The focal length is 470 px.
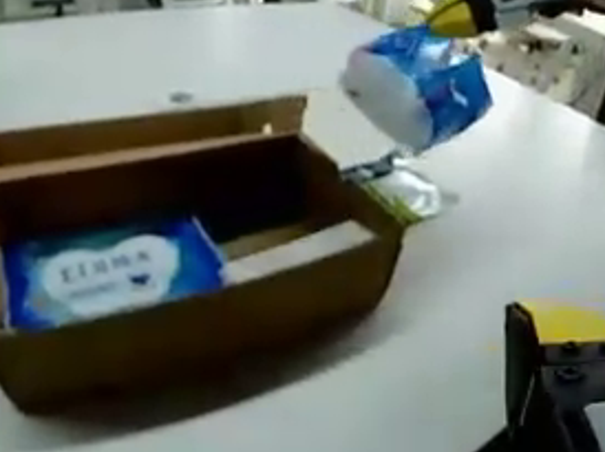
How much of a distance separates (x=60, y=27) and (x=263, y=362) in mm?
954

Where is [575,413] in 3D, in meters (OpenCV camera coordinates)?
(0.052, 0.039, 0.074)

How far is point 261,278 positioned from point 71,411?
0.159 m

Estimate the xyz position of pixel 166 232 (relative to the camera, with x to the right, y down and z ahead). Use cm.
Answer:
(-11.4, 0.8, 38.8)

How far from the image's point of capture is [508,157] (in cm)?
62.8

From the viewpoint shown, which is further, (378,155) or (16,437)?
(378,155)

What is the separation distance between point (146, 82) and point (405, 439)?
64.5 cm

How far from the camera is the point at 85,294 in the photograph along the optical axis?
1.052 feet

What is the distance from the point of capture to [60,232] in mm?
356

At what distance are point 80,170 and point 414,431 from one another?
31.6cm

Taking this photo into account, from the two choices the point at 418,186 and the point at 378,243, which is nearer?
the point at 378,243

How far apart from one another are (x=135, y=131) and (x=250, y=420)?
35.0 centimetres

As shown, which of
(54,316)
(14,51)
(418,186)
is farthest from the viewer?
(14,51)

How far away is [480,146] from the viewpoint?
0.642 meters

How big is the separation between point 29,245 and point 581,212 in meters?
0.609

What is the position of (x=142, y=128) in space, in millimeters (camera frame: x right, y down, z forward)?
(-183, -107, 503)

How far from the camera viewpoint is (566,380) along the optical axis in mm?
84

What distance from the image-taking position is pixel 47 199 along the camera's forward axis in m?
0.334

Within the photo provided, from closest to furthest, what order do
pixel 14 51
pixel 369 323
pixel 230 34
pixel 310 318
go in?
pixel 310 318 → pixel 369 323 → pixel 14 51 → pixel 230 34

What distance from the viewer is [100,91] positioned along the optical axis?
653mm

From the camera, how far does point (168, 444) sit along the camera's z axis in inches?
10.65

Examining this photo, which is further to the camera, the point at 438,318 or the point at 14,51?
the point at 14,51

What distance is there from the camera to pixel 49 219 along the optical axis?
0.344 meters
